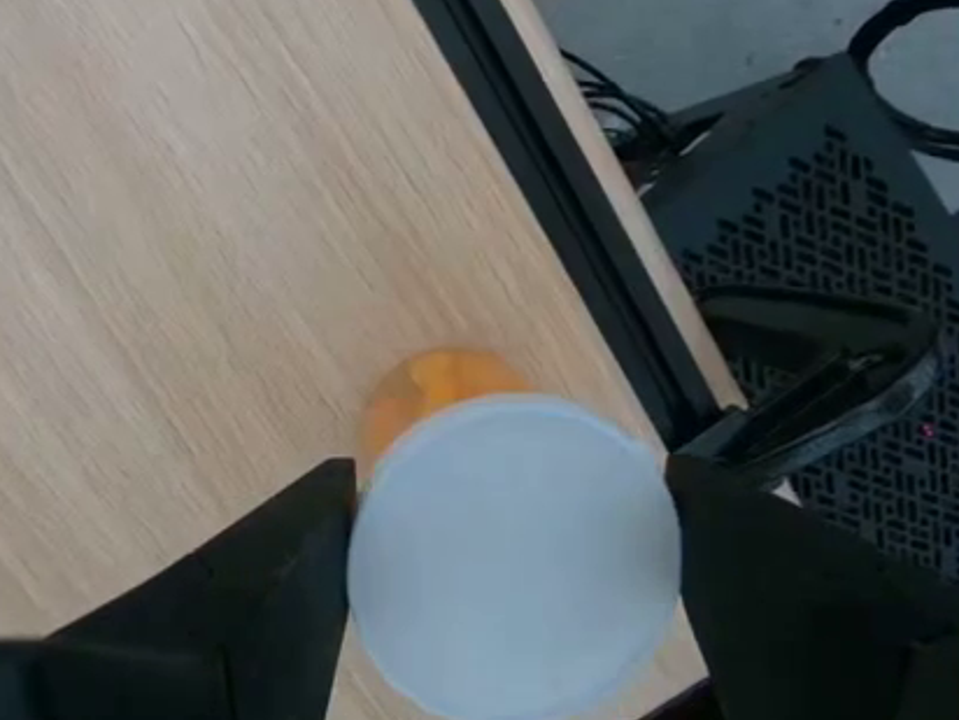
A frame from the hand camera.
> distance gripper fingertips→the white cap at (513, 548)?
about 1.3 centimetres
